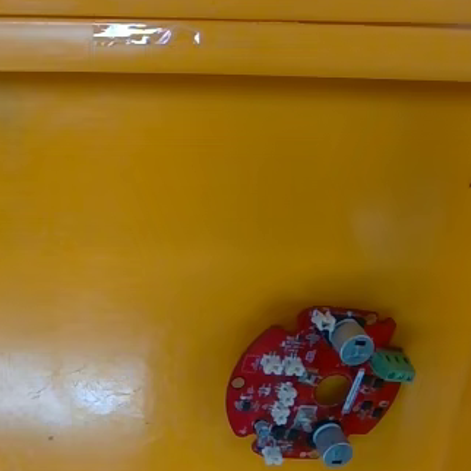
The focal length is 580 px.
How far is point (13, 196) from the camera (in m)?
0.248
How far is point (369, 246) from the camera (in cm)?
26.1
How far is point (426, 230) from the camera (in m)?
0.259
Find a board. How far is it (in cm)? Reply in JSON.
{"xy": [319, 385], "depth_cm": 27.9}
